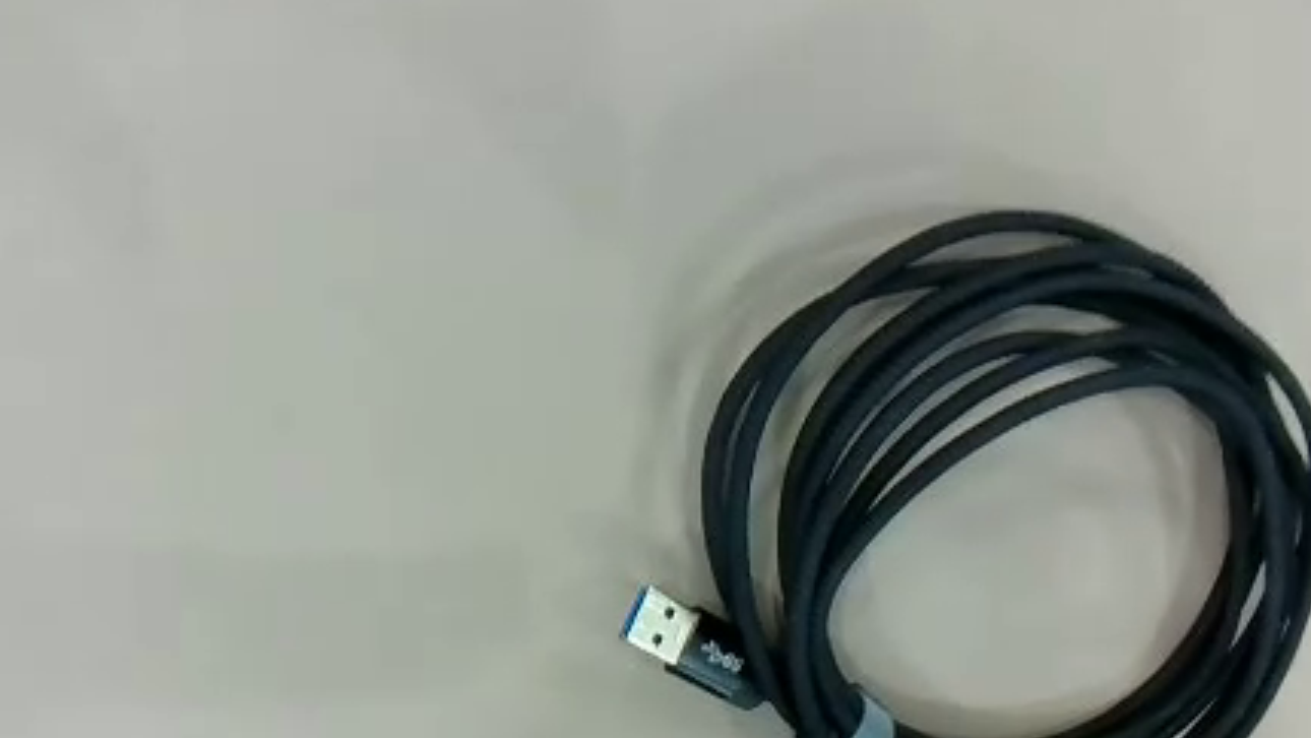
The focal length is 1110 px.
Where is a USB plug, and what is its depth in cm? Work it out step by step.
Location: (675, 632)
Endpoints: (632, 611), (741, 671)
Size in pixels = sqrt((741 - 632)^2 + (671 - 611)^2) = 124 px
True size ≈ 2.6 cm
Distance from the camera = focal length * true size / size in pixels = 1110 * 2.6 / 124 = 23.3 cm
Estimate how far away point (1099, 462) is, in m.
0.221
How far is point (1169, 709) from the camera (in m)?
0.229
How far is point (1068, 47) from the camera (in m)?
0.195
